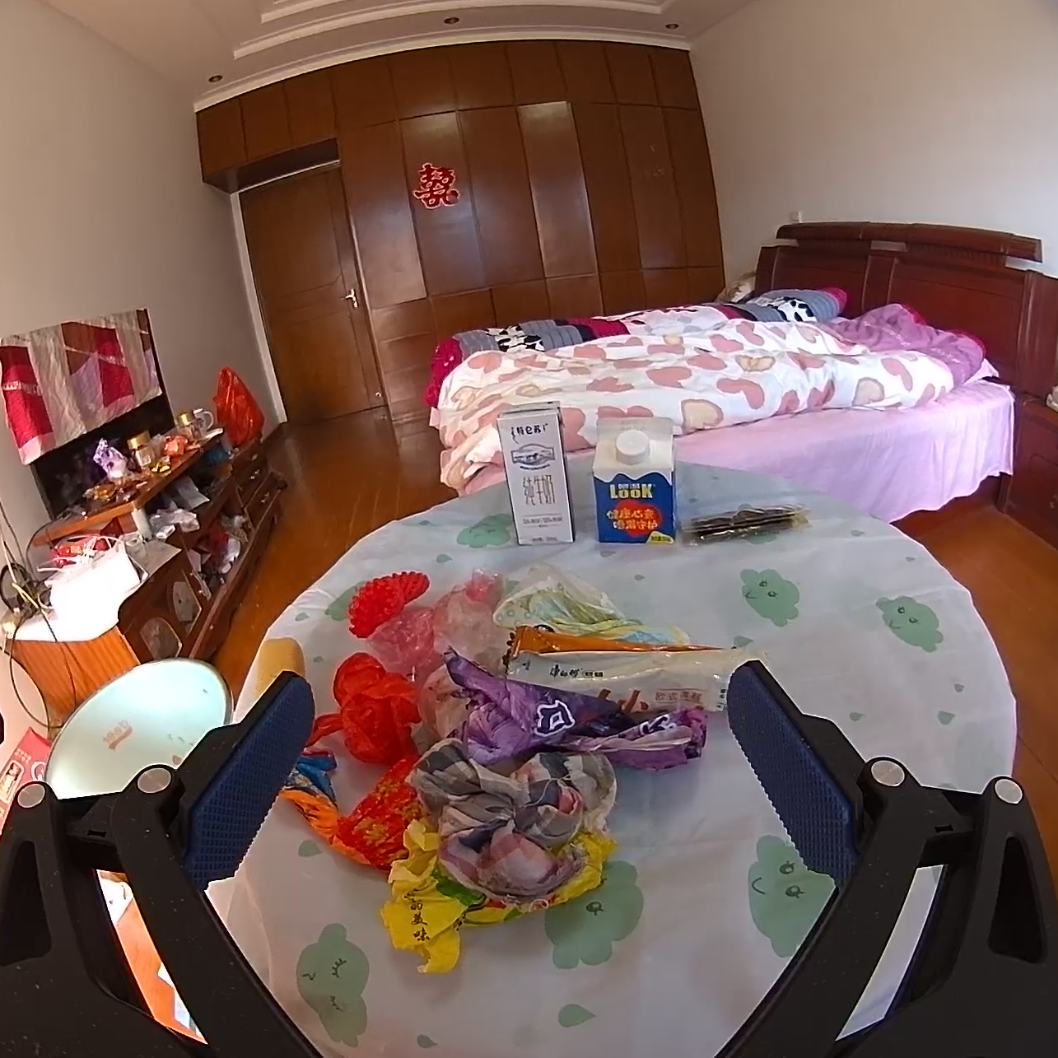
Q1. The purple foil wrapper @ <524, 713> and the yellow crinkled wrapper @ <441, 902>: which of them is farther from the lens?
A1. The purple foil wrapper

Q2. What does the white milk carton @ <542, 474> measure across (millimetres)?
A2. 54 mm

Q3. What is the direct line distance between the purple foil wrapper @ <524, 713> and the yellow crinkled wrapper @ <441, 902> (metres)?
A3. 0.094 m

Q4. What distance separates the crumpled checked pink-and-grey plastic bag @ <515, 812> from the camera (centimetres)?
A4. 19.1 cm

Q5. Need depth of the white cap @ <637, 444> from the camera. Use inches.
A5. 16.9 in

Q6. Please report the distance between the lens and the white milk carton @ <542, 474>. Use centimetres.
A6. 45.8 cm

